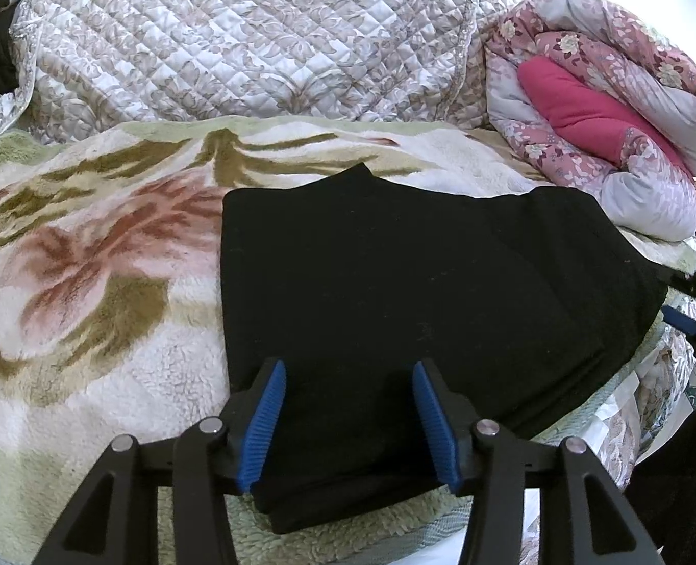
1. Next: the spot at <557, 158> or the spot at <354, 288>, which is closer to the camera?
The spot at <354, 288>.
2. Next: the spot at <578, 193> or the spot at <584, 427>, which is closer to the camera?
The spot at <584, 427>.
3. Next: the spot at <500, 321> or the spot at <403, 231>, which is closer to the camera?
The spot at <500, 321>.
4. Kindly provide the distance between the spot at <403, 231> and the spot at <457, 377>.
4.1 inches.
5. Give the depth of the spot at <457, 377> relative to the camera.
5.0 inches.
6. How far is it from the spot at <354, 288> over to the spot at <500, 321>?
3.1 inches.
